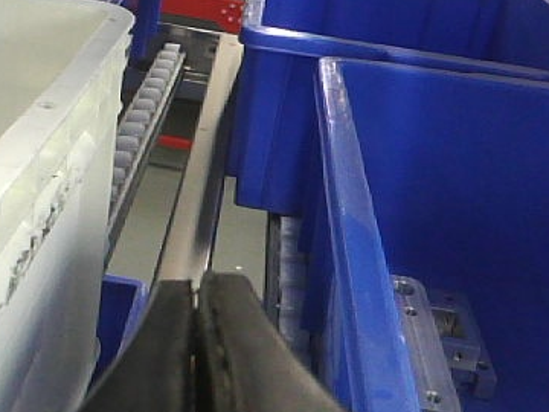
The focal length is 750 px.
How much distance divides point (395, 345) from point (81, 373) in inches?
8.62

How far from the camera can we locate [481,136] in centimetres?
60.5

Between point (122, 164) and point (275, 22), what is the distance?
0.40 meters

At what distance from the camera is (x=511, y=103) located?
1.948 ft

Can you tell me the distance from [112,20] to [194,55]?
0.70 m

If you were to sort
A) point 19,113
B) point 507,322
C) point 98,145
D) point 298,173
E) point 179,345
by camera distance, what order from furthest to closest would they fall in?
point 298,173
point 507,322
point 19,113
point 98,145
point 179,345

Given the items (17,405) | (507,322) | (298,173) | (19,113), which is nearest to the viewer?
(17,405)

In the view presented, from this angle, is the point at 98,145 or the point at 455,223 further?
the point at 455,223

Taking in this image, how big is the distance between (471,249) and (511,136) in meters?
0.10

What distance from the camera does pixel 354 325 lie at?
0.30 meters

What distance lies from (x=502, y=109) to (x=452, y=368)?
0.20 meters

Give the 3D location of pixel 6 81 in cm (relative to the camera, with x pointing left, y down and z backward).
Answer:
(14.5, -6.7, -39.7)

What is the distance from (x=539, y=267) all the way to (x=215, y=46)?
0.59 meters

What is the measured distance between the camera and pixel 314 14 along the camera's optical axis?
101.7 cm

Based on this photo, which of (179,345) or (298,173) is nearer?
(179,345)

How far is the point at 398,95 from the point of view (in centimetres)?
59.5

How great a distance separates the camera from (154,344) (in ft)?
0.32

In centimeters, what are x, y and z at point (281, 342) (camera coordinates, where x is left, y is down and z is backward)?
(-0.1, 1.8, -10.1)

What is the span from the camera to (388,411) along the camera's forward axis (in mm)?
260

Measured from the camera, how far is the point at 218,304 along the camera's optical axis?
0.362ft

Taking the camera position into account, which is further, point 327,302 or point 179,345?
point 327,302

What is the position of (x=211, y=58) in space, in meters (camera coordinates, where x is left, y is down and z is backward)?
(0.089, -0.211, -1.066)

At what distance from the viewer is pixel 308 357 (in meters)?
0.54
